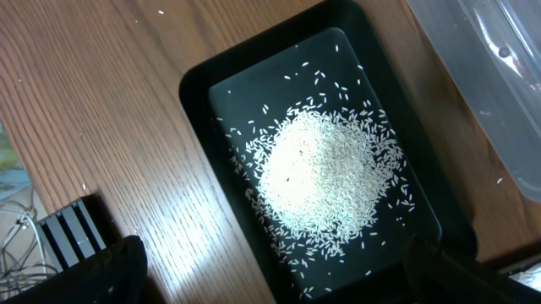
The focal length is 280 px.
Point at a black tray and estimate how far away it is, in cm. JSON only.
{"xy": [235, 83], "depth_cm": 28.7}
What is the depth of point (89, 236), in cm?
28.1
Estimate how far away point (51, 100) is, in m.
0.303
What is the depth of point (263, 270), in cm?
26.7
